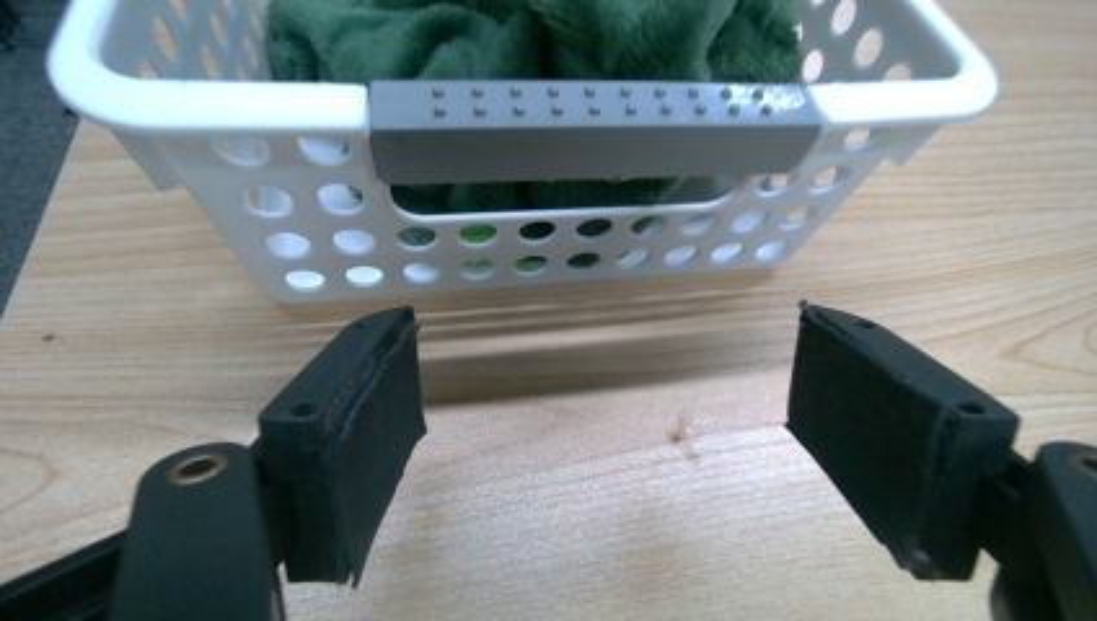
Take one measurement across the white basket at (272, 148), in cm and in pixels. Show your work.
Actual span: about 15.6 cm
Edges: (130, 151), (914, 151)
Span in the image = 914 - 130 = 784 px
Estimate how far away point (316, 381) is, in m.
0.07
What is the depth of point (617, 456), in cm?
14.1
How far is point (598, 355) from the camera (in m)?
0.16
